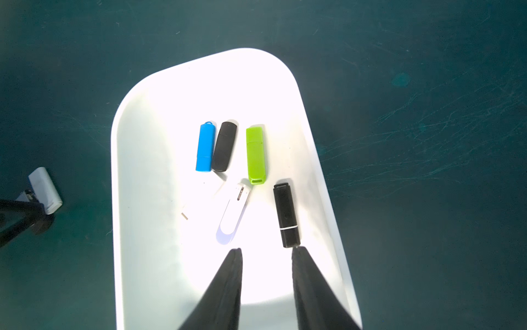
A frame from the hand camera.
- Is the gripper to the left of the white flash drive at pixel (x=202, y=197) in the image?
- no
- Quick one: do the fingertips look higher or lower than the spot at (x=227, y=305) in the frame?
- higher
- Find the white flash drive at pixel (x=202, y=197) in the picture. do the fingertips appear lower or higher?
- lower
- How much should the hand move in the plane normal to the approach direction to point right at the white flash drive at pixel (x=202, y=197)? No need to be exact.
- left: 7 centimeters, then down: 4 centimeters
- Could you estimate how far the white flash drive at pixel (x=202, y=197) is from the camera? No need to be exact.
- 21 centimeters
